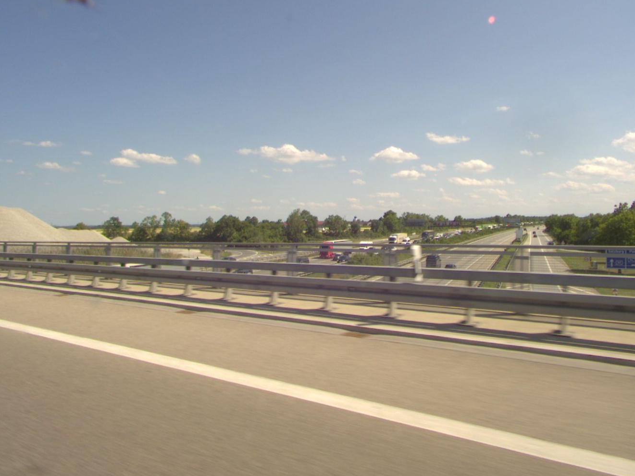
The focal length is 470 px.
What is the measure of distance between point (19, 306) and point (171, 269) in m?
3.67

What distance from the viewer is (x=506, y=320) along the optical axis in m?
7.45

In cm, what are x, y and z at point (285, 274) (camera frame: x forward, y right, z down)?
(1068, -71, 79)

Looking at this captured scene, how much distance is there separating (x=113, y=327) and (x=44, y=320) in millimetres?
1622

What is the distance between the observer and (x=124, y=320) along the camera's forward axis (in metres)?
8.60

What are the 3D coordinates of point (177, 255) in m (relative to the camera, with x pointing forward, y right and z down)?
(12.89, -3.77, 0.46)

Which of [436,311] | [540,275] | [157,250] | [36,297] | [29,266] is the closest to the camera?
[540,275]

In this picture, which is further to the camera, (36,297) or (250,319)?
(36,297)

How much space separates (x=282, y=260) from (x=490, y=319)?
4.85m

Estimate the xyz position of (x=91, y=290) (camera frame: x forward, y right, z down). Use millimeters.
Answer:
(12496, -5878, 1319)

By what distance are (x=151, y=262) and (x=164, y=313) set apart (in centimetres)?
288

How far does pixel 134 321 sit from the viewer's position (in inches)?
337

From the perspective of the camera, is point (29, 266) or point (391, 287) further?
point (29, 266)

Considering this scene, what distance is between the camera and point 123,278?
12.2 metres

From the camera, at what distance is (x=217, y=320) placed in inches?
335

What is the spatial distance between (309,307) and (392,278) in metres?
1.91

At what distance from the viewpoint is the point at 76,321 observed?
336 inches

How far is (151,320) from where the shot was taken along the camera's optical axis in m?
8.63

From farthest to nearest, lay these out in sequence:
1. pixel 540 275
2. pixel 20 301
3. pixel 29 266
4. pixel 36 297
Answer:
pixel 29 266 > pixel 36 297 > pixel 20 301 > pixel 540 275

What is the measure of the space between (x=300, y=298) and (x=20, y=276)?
11.4 metres

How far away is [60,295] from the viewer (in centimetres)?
1217

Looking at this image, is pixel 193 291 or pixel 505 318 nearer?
pixel 505 318

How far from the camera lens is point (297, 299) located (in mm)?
9960
